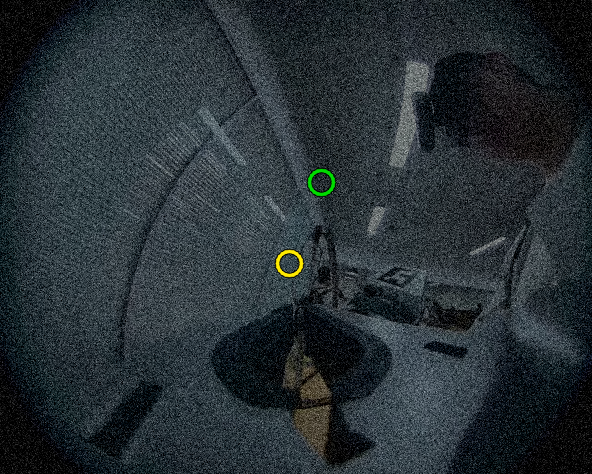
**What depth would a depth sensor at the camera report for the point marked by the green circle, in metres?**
2.69 m, roughly.

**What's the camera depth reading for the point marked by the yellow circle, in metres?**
Around 1.91 m.

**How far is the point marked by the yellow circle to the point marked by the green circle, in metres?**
I get 1.75 m.

